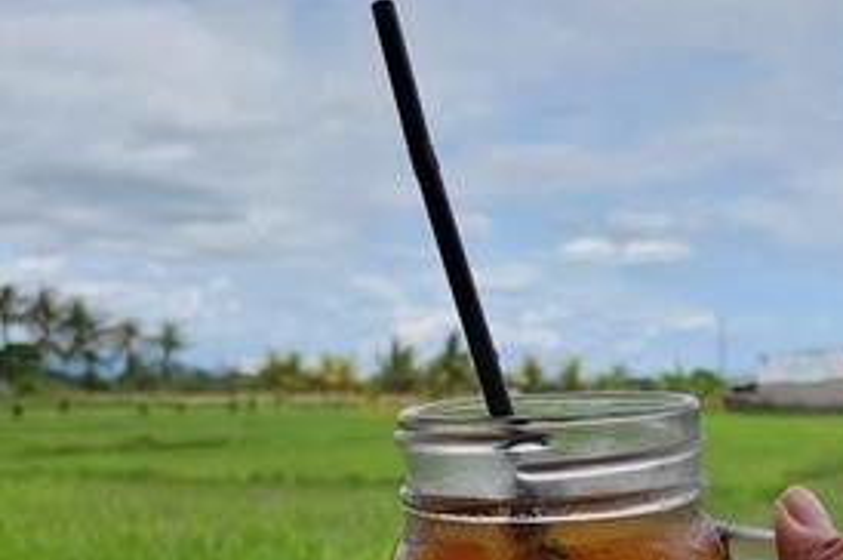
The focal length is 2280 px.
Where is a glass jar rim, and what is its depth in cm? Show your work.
Location: (543, 413)
Edges: (398, 423), (696, 401)
Size in pixels = sqrt((696 - 398)**2 + (423 - 401)**2) = 299 px
Physical size ~ 6.1 cm
Distance = focal length * physical size / size in pixels = 2280 * 6.1 / 299 = 46.5 cm
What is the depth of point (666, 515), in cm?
46.8
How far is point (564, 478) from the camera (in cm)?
44.6
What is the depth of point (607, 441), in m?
0.445
